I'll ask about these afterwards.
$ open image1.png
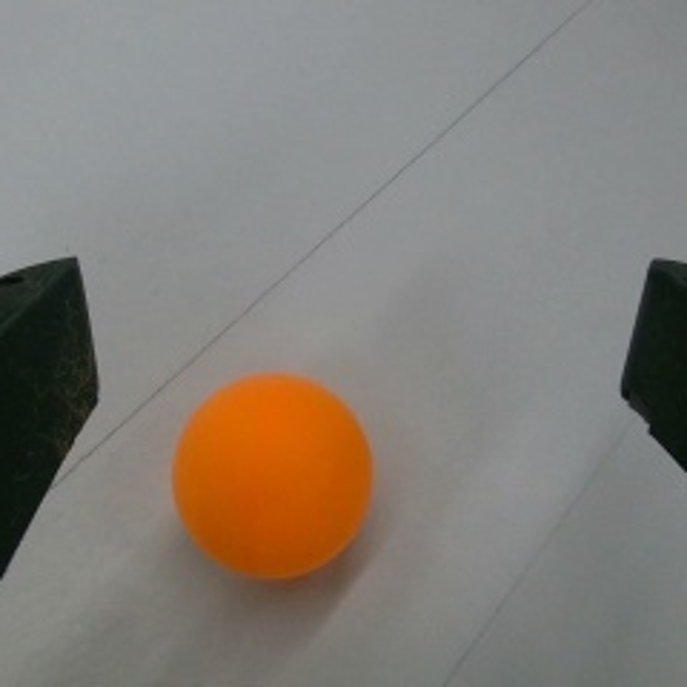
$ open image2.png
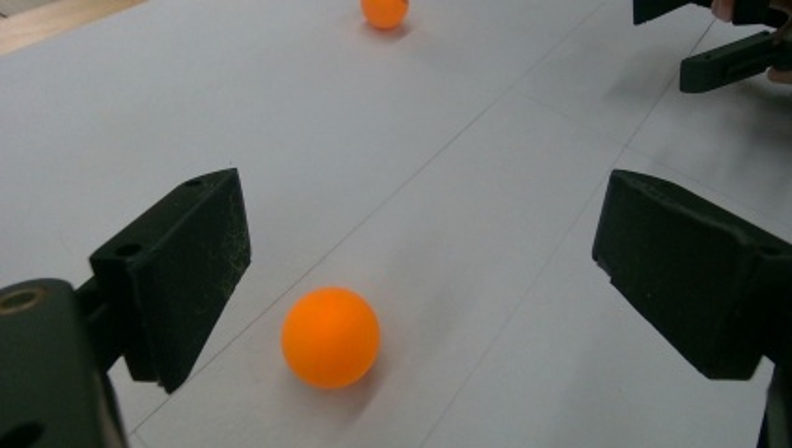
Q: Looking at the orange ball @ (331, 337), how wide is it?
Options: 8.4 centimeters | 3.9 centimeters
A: 3.9 centimeters
